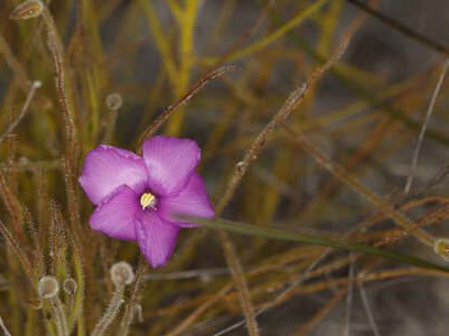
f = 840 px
### Distance between pixel x=148, y=153 and the flower petal at x=111, y=172 please
I need it in millimeters. A rough figure will do. Write numbers in words.
eleven millimetres

### Distance between pixel x=163, y=164 and pixel x=154, y=246 please
I need it in millimeters. A rough figure will do. Write numbers in words.
twenty-three millimetres

### What is the depth value of the flower petal at x=111, y=172 (millimeters)? A rough figure will do. Write numbers in words.
two hundred twenty-seven millimetres

### Say the depth of pixel x=148, y=153. I need it in millimeters. A rough figure will do. Write numbers in words.
two hundred twenty-seven millimetres

